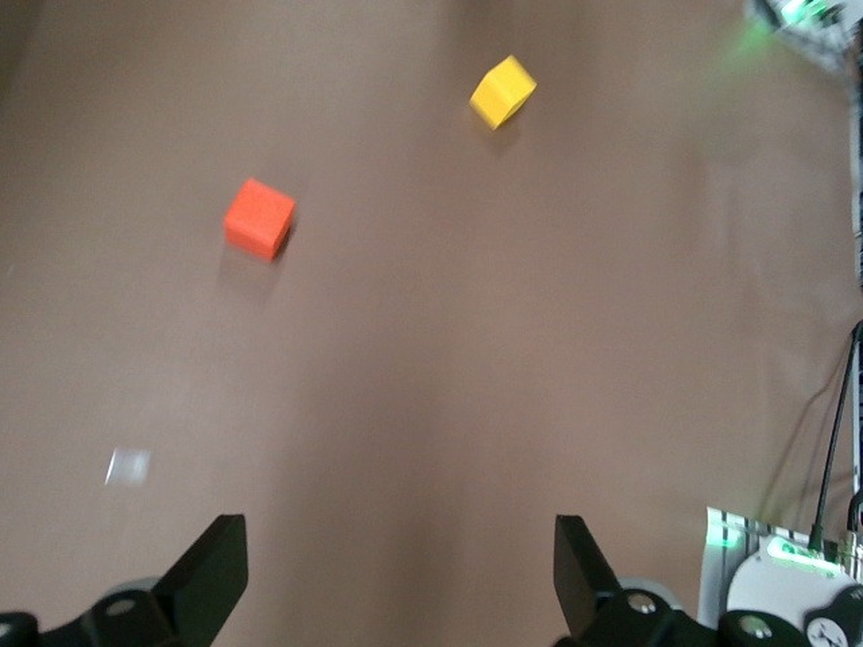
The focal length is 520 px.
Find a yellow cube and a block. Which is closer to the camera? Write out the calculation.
Yellow cube: pixel (504, 88), depth ≈ 61.4 cm
Block: pixel (259, 216), depth ≈ 48.4 cm
Comparison: 48.4 < 61.4
Closer to the camera: block
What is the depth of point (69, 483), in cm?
43.3
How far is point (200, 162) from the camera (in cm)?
52.5
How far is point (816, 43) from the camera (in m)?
0.943
